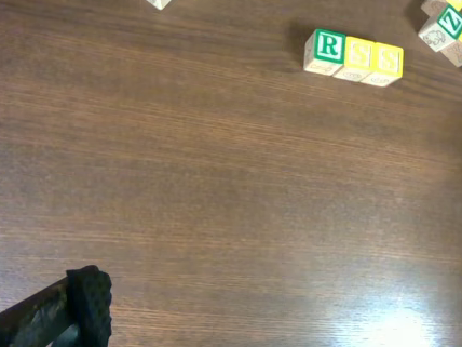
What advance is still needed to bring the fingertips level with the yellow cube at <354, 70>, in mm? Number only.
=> 268
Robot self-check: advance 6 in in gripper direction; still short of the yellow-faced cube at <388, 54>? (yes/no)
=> Yes.
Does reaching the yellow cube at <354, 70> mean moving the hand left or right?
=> right
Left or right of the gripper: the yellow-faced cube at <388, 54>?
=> right
